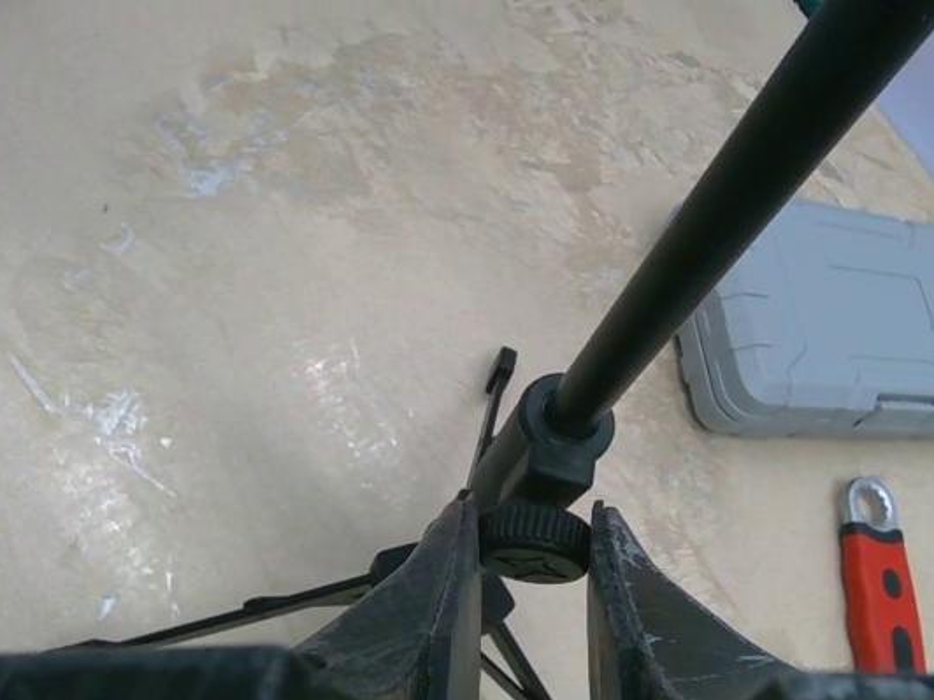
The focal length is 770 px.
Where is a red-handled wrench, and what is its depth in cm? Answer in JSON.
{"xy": [876, 571], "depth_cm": 35.7}
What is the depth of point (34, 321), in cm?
26.3
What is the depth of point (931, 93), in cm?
53.9
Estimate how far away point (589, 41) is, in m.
0.435
